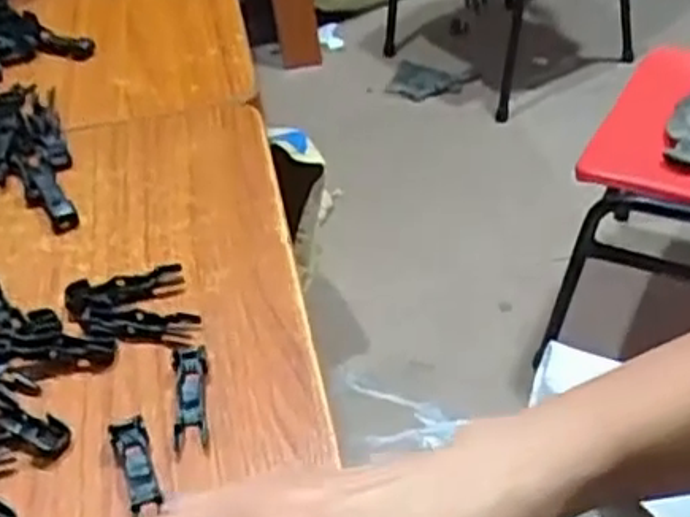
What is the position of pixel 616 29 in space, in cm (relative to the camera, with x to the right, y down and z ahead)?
(66.6, -56.4, 219.6)

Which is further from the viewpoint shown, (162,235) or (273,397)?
(162,235)

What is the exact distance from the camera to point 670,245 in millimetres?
1444

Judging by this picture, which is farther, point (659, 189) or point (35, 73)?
point (659, 189)

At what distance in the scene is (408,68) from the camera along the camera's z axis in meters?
2.02

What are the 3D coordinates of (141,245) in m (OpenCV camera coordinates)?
(-0.105, -0.007, 0.487)

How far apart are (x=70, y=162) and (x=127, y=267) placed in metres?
0.11

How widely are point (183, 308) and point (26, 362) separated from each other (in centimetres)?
7.1

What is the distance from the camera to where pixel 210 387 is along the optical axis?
1.310ft

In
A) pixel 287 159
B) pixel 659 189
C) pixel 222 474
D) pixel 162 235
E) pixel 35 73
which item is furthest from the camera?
pixel 287 159

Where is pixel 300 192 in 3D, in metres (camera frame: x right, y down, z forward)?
(-0.053, -0.080, 1.125)

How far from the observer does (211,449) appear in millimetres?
377

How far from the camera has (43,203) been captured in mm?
518

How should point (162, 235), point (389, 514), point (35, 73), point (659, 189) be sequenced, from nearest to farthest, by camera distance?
1. point (389, 514)
2. point (162, 235)
3. point (35, 73)
4. point (659, 189)

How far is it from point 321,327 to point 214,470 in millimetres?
898

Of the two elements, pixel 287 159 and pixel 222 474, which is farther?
pixel 287 159

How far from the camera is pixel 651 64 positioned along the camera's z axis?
3.924 feet

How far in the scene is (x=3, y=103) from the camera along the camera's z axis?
586 millimetres

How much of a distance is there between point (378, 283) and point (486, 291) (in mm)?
283

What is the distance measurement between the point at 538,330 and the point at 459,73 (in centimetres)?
77.3

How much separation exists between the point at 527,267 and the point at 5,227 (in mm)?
1012

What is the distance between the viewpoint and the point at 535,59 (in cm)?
202.0

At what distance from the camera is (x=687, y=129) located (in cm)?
110.3
